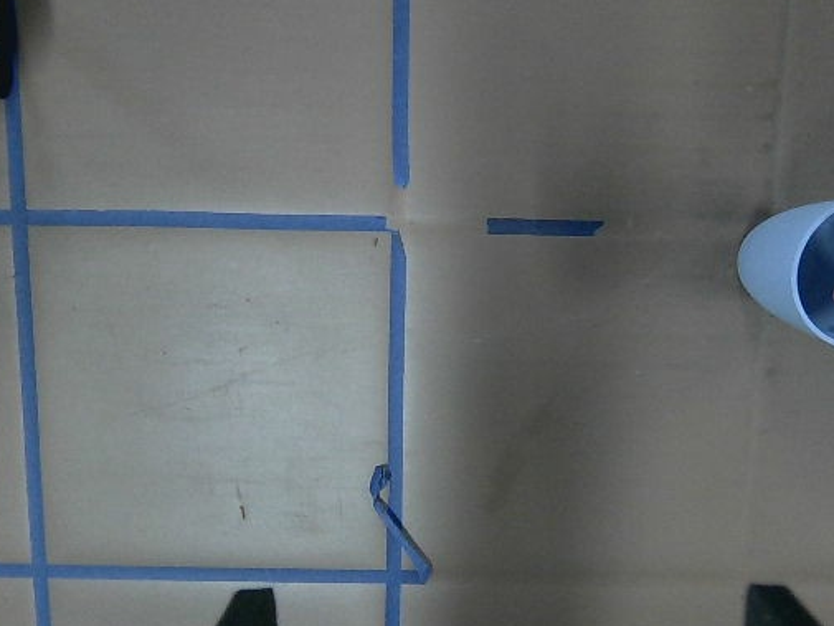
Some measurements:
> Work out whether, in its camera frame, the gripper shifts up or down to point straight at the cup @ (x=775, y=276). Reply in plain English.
Looks like up.
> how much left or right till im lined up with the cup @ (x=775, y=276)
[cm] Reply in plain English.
That's 15.8 cm to the right.
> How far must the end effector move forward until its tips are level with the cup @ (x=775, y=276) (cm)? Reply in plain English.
The cup @ (x=775, y=276) is 25.4 cm ahead.
